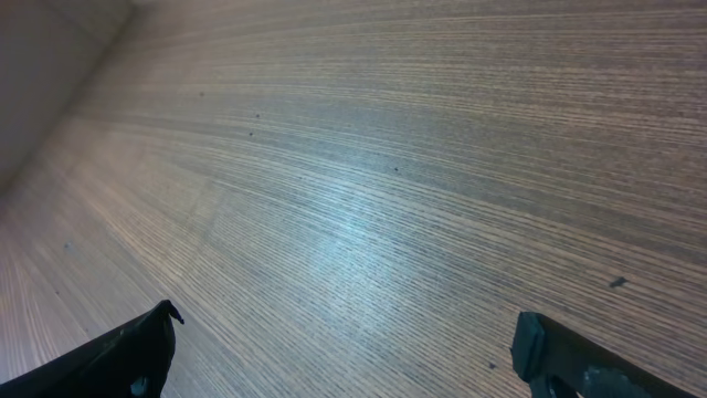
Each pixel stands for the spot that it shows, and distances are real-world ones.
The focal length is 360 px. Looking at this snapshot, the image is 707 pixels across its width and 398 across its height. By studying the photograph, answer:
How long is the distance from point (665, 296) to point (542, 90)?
4.85 inches

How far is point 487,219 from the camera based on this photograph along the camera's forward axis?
7.65 inches

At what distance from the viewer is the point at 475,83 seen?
23.5 cm

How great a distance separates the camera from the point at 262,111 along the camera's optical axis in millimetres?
349

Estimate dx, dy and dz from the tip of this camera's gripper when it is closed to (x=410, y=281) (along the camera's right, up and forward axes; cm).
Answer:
(3.4, -1.2, 10.7)

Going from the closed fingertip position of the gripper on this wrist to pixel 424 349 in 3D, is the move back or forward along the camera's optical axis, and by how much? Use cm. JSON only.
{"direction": "forward", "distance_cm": 8.8}

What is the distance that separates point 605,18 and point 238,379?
31.7cm

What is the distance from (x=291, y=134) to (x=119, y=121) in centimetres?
37.4

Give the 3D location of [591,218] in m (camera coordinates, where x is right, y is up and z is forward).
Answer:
(0.115, -0.010, 0.169)

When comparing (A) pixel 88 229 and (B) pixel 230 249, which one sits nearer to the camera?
(B) pixel 230 249

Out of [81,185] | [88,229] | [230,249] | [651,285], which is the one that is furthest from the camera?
[81,185]

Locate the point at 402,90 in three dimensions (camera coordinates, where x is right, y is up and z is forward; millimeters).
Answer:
(39, 80, 266)

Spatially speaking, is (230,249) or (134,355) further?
(230,249)

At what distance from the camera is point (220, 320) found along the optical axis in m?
0.262

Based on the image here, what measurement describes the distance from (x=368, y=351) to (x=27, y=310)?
0.463m

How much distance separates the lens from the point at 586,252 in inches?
6.48

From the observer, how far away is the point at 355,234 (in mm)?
233

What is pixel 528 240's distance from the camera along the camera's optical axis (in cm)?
17.9

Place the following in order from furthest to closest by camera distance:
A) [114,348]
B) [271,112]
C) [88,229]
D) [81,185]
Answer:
[81,185], [88,229], [271,112], [114,348]

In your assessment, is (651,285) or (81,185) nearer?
(651,285)

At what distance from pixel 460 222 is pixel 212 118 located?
0.996 feet

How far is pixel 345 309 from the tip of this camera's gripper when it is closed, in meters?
0.124

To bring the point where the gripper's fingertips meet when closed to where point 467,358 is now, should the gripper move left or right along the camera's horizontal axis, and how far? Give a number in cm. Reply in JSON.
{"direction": "right", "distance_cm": 5.7}

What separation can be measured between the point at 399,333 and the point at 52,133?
2.665 ft

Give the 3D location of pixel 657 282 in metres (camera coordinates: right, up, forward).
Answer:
(0.128, -0.035, 0.147)

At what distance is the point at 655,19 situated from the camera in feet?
0.634

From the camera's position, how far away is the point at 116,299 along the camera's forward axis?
34.1 cm
